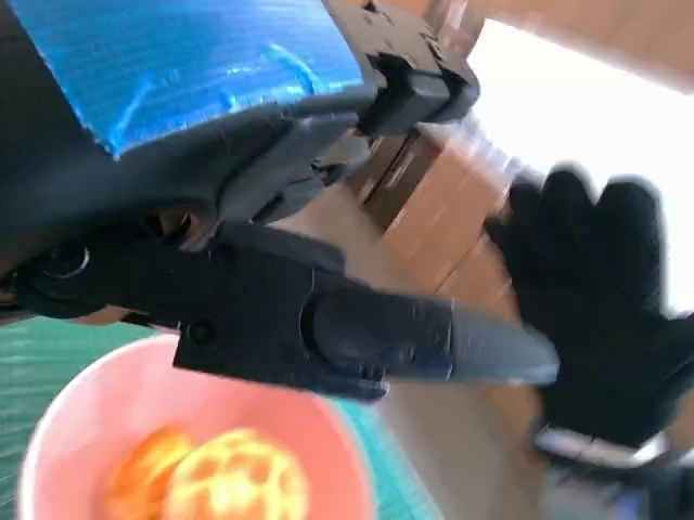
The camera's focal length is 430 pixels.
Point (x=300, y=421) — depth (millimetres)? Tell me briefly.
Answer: The camera sees point (x=300, y=421) at a depth of 331 millimetres.
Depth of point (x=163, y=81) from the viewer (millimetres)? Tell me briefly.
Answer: Point (x=163, y=81) appears at a camera distance of 54 millimetres.
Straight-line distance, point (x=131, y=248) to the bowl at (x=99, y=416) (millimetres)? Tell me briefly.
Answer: The direct distance between point (x=131, y=248) and the bowl at (x=99, y=416) works out to 236 millimetres.
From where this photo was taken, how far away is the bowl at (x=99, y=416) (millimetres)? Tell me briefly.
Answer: The distance between the lens and the bowl at (x=99, y=416) is 257 millimetres.
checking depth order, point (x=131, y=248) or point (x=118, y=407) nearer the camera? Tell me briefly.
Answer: Depth-wise, of point (x=131, y=248) and point (x=118, y=407), the nearer is point (x=131, y=248).
